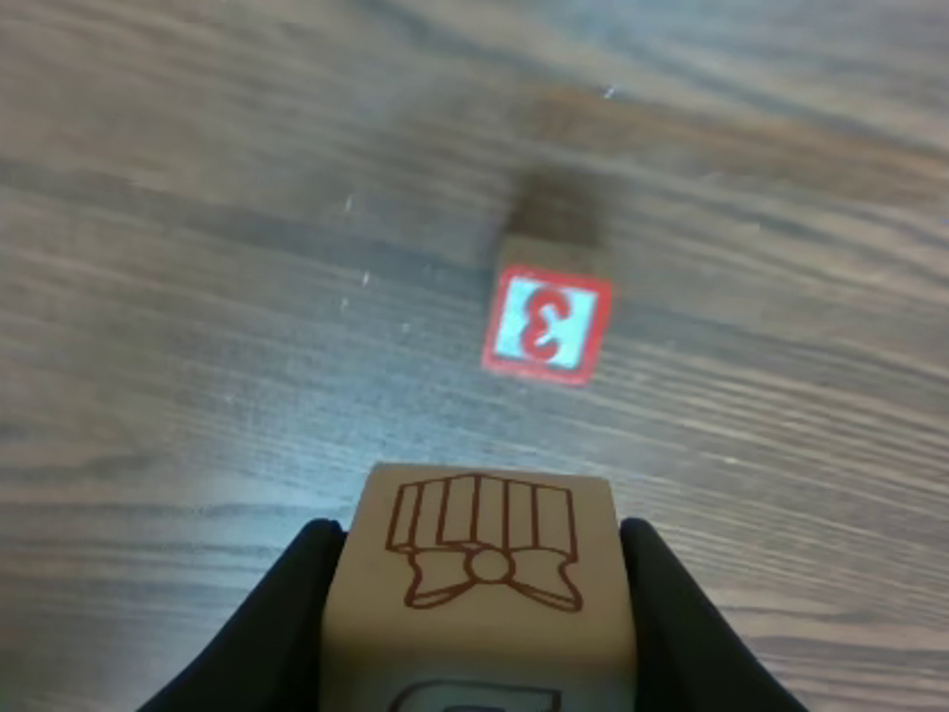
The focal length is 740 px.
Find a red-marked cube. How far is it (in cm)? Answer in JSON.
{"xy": [555, 290], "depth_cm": 18.1}
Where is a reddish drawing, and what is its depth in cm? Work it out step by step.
Position in the image: (484, 530)
Edges: (389, 539), (576, 542)
Span in pixels = sqrt((576 - 389)^2 + (542 - 539)^2) = 187 px
Actual span: about 2.1 cm
Depth = focal length * actual span / span in pixels = 740 * 2.1 / 187 = 8.3 cm
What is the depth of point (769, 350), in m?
0.224
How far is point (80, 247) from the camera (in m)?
0.224
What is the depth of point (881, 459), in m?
0.235
